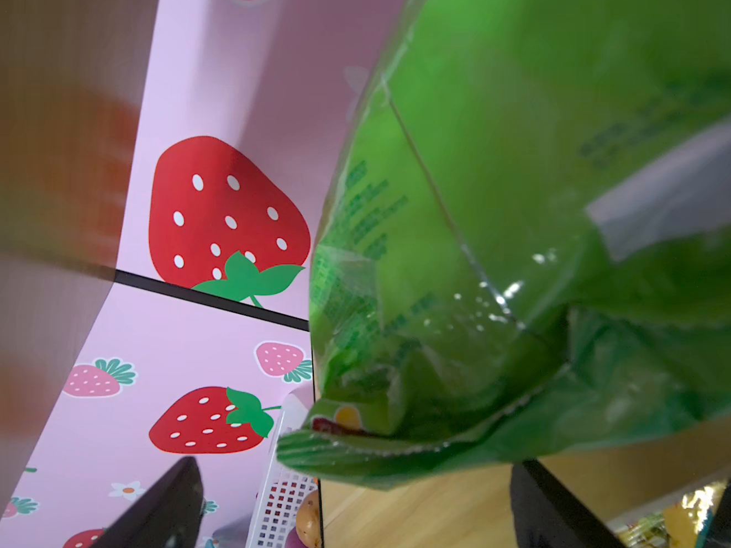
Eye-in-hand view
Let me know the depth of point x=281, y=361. Point x=281, y=361 is at a depth of 52.0 cm.
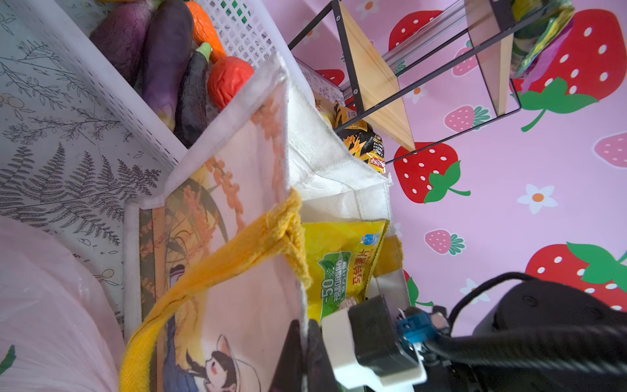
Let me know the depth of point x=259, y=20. Point x=259, y=20 is at a depth of 33.2 cm.
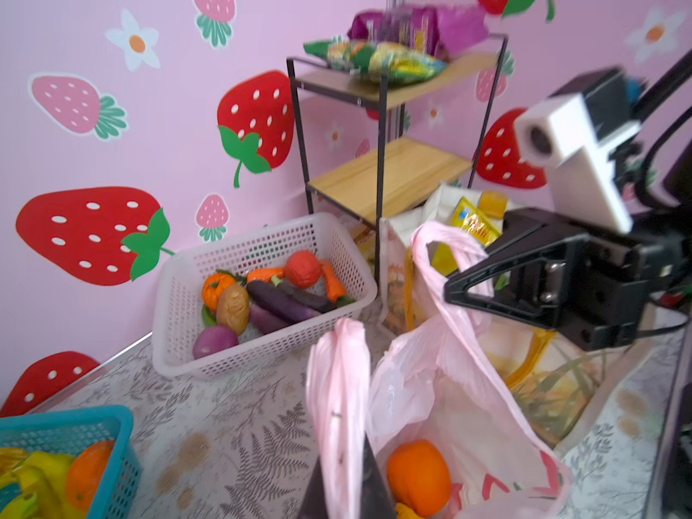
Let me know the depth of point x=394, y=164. Point x=394, y=164 is at a depth of 62.3 cm.
